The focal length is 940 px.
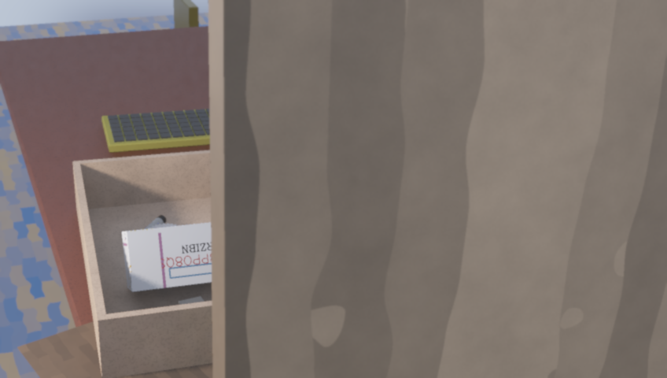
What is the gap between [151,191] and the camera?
134.9 centimetres

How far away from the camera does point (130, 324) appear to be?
38.45 inches

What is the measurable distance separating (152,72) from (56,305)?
3.839 ft

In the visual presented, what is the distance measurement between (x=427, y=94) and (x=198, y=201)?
994 millimetres

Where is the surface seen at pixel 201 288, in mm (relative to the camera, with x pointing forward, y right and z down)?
(1158, -163, 123)

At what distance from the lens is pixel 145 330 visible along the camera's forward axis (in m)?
0.98

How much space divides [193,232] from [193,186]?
26.5 centimetres

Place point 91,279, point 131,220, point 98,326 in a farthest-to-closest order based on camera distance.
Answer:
point 131,220 → point 91,279 → point 98,326

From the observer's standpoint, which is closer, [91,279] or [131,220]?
[91,279]

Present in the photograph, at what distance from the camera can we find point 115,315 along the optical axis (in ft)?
3.19

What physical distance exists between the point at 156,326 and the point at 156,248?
133 millimetres

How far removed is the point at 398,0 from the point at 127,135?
3.988 feet

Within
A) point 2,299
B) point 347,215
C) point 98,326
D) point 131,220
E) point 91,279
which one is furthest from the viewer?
point 2,299

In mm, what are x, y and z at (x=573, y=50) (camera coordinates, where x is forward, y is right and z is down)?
(428, 110, -63)

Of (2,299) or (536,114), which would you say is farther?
(2,299)

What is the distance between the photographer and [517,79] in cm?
42.2

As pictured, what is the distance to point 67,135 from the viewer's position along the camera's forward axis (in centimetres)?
156.8

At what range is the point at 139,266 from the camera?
1089mm

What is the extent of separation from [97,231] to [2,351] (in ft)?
4.83

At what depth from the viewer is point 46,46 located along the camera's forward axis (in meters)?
1.98

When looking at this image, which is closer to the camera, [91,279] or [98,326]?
[98,326]

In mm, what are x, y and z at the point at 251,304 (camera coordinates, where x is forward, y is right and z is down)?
(416, -37, 51)

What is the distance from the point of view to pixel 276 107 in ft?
1.25
